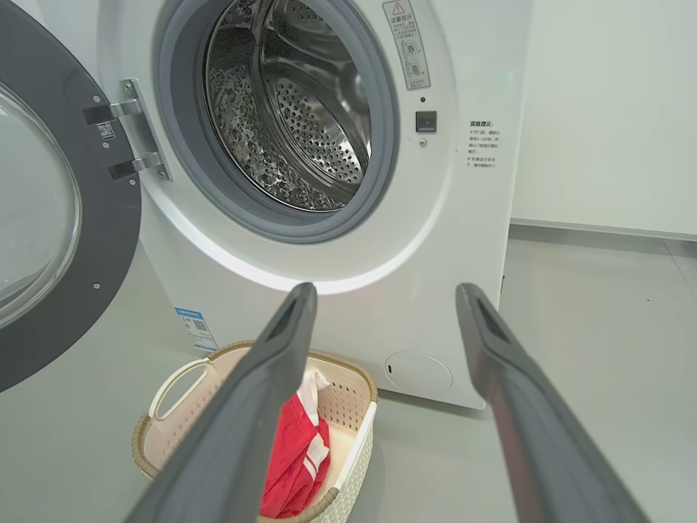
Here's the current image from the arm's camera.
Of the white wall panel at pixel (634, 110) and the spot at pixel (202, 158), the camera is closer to the spot at pixel (202, 158).
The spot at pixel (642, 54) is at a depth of 727 millimetres.
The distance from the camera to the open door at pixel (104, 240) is 479 millimetres.
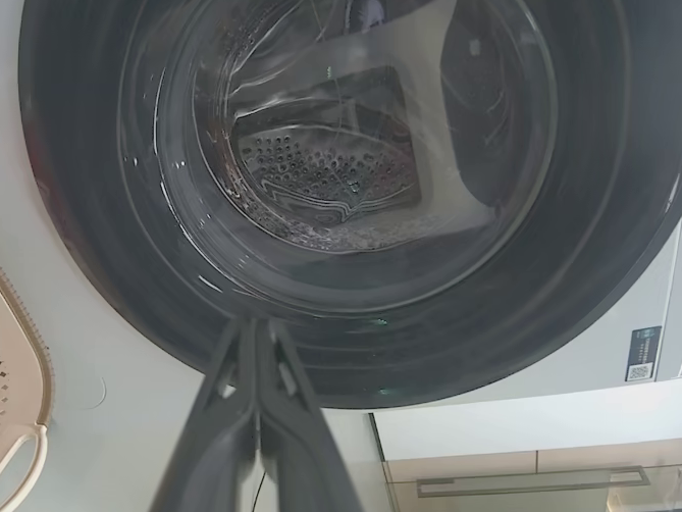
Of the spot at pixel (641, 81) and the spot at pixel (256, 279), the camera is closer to the spot at pixel (641, 81).
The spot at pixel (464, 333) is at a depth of 450 millimetres.
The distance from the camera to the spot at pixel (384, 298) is 472 millimetres.
